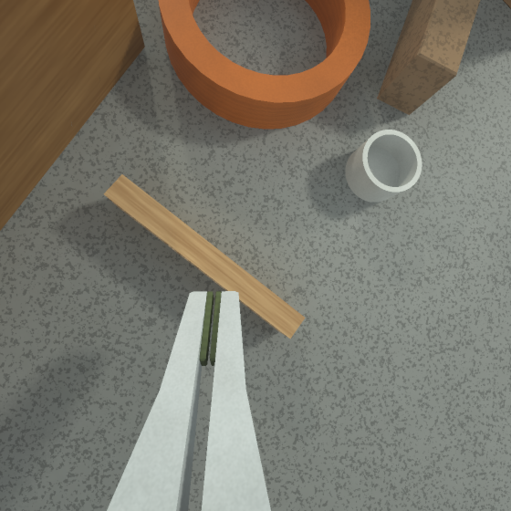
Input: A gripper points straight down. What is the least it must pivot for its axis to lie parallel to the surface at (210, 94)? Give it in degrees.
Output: 0
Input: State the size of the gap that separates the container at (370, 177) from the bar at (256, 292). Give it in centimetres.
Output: 7
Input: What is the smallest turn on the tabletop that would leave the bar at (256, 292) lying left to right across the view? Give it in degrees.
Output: 38
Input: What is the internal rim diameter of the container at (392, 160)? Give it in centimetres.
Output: 3
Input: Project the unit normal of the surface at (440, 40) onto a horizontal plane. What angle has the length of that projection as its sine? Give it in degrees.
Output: 0
